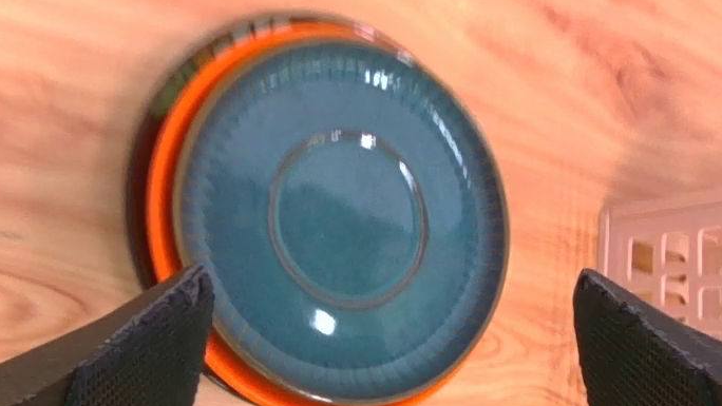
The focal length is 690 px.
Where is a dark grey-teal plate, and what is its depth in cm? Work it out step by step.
Position in the image: (340, 208)
Endpoints: (267, 55), (423, 390)
Apparent span = √((423 − 267)² + (390 − 55)²) = 370 px
Physical span ≈ 13.8 cm
Depth = focal length × physical span ÷ apparent span = 690 × 13.8 ÷ 370 = 25.7 cm
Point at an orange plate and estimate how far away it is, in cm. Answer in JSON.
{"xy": [228, 366], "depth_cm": 22.6}
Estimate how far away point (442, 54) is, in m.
0.338
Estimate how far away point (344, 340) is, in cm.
25.6
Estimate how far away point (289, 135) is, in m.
0.260
